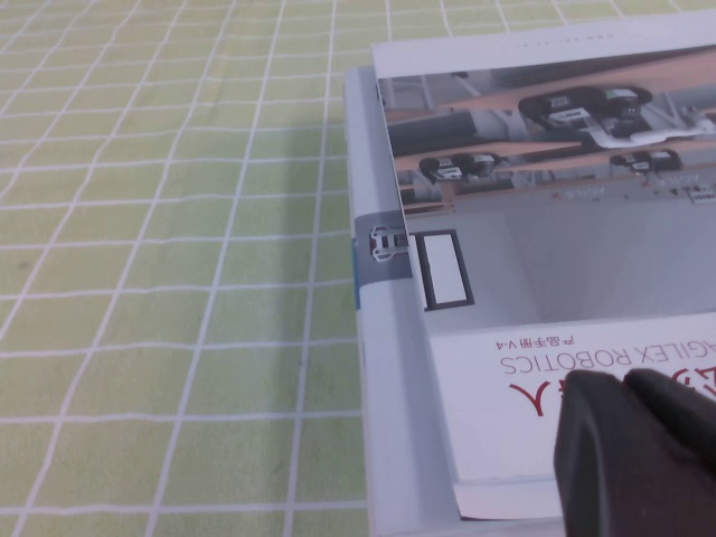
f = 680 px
Q1. What depth does the camera see point <354, 107> at in centimetres? Return JSON.
A1. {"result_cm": 35}

Q2. How far is point <354, 107> located from point <548, 103> in centimetres? Return JSON.
A2. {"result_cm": 10}

Q3. I need to know which of point <517, 394> and point <366, 115> is farther from the camera. Return JSON.
A3. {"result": "point <366, 115>"}

Q4. Are the camera and point <413, 298> separated by more than 13 centimetres? Return JSON.
A4. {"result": true}

Q5. Which one is farther, camera-wise: point <548, 103> or point <404, 304>? Return JSON.
A5. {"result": "point <548, 103>"}

